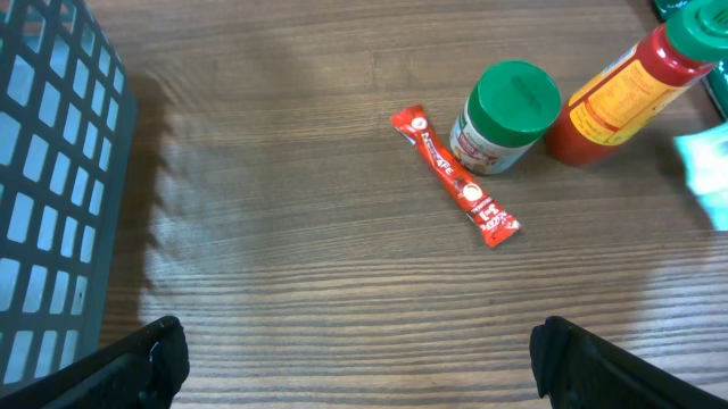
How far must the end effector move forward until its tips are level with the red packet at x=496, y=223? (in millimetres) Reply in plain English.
The forward distance from the fingertips along the gripper's pointing direction to the red packet at x=496, y=223 is 214 millimetres.
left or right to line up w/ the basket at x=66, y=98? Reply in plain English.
Relative to the end effector, the basket at x=66, y=98 falls on the left.
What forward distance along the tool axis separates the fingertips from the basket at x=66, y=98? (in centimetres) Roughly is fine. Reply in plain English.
Along where the gripper points, the separation between its tips and the basket at x=66, y=98 is 18 centimetres.
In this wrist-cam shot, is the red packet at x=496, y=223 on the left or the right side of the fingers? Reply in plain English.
To reach the red packet at x=496, y=223, the hand has to go right.
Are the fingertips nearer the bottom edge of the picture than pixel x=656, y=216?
Yes.
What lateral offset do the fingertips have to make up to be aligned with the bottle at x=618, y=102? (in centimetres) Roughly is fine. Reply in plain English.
Relative to the jaws, the side-to-side position of the bottle at x=618, y=102 is 19 centimetres right.
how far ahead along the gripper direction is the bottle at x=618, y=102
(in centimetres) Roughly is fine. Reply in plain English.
The approach depth from the fingertips to the bottle at x=618, y=102 is about 21 centimetres.
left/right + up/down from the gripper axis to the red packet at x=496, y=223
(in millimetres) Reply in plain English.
Aligning the claw with the red packet at x=496, y=223 in gripper coordinates takes 116 millimetres right and 84 millimetres down.
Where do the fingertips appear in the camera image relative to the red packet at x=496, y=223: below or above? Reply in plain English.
In the camera image, the fingertips are below the red packet at x=496, y=223.
